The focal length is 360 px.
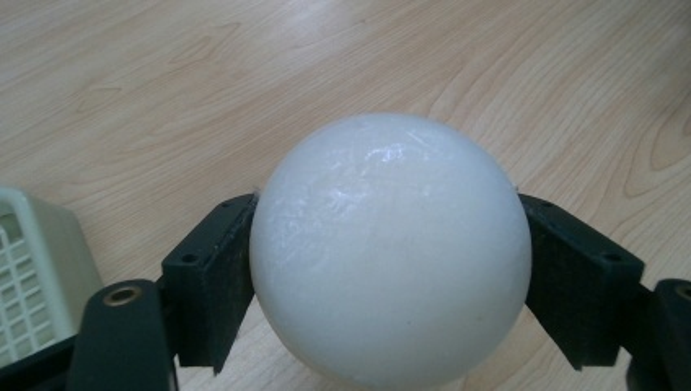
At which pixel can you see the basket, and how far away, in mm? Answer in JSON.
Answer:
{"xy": [31, 276], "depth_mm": 170}

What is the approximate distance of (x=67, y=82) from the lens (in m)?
0.25

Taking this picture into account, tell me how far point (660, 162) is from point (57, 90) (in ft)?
1.30

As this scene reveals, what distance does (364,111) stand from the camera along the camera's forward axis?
23.3 centimetres

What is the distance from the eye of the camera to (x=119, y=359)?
50mm

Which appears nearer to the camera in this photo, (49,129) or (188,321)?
(188,321)

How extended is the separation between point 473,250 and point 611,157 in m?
0.21

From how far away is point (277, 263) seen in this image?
0.235ft

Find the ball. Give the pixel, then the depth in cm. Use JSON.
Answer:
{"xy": [390, 248], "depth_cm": 6.8}

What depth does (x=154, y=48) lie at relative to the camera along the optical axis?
26.1 cm

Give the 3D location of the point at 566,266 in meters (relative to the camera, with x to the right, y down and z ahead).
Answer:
(0.046, 0.015, 0.074)

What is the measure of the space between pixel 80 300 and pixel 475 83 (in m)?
0.26

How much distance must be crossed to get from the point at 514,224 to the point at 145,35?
0.974ft

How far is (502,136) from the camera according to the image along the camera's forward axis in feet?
0.73

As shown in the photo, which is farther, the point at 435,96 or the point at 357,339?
the point at 435,96

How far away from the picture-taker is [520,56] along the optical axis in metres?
0.25

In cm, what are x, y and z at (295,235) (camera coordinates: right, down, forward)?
(-1.0, 0.8, 7.1)

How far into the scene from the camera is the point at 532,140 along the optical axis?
0.729ft

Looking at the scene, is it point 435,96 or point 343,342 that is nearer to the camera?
point 343,342
